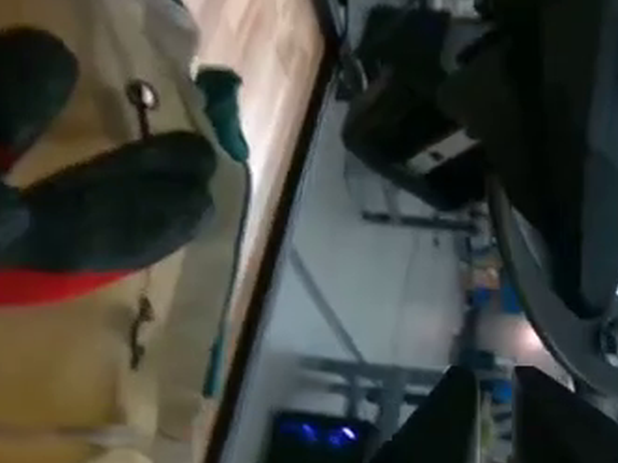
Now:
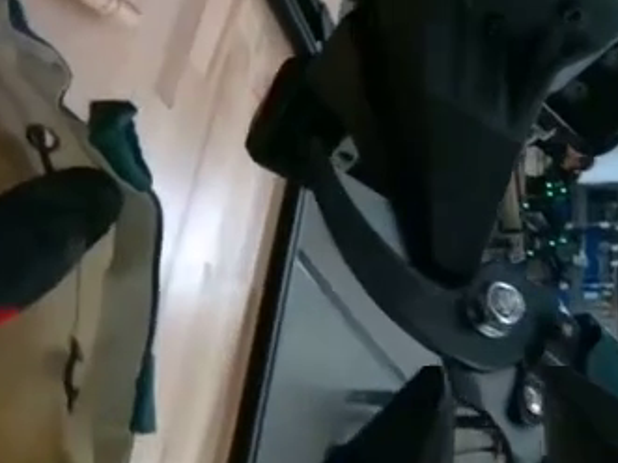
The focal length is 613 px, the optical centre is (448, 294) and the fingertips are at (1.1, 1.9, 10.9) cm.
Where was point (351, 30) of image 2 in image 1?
[502, 62]
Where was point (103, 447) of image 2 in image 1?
[169, 408]
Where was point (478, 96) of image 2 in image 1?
out of view
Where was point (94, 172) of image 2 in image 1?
[196, 138]
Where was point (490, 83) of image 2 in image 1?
out of view
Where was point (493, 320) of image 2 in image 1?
out of view
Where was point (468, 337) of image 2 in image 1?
[597, 364]
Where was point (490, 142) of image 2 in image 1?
out of view
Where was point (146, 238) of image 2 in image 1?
[235, 209]
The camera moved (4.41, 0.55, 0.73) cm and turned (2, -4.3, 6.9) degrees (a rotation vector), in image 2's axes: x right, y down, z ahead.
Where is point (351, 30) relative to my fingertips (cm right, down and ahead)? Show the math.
Same point in image 1: (502, 62)
Lens distortion: small
With the camera's turn undone = (502, 62) rotated by (-2, 4.3, -6.9) degrees = (521, 77)
Shift in x = 521 − 351 = 170 px
Pixels from centre = 521 − 448 = 73 px
Depth = (focal length × move right − pixels from centre × move ahead) / shift = (613 × 4.41 − 73 × 0.73) / 170 = (2703.33 − 53.29) / 170 = 2650.04 / 170 = 15.6 cm
Right of the camera = (x − centre x) × depth / focal length = (351 − 448) × 15.6 / 613 = -2.5 cm
Down from the camera = (y − centre y) × depth / focal length = (30 − 294) × 15.6 / 613 = -6.7 cm
Offset = (right, down, depth) − fingertips = (-2.5, -6.7, 15.6) − (1.1, 1.9, 10.9) = (-3.6, -8.6, 4.7) cm
Would the fingertips close on that exact spot? no
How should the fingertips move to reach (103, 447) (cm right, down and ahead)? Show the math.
Same point in image 1: (169, 408)
Lens distortion: small
With the camera's turn undone = (169, 408) rotated by (-2, 4.3, -6.9) degrees = (237, 456)
Shift in x = 237 − 103 = 134 px
Pixels from centre = 237 − 448 = -211 px
Depth = (focal length × move right − pixels from centre × move ahead) / shift = (613 × 4.41 − (-211) × 0.73) / 134 = (2703.33 − (-154.03)) / 134 = 2857.36 / 134 = 21.3 cm
Right of the camera = (x − centre x) × depth / focal length = (103 − 448) × 21.3 / 613 = -12.0 cm
Down from the camera = (y − centre y) × depth / focal length = (447 − 294) × 21.3 / 613 = 5.3 cm
Offset = (right, down, depth) − fingertips = (-12.0, 5.3, 21.3) − (1.1, 1.9, 10.9) = (-13.1, 3.4, 10.4) cm
Would the fingertips close on that exact spot? no
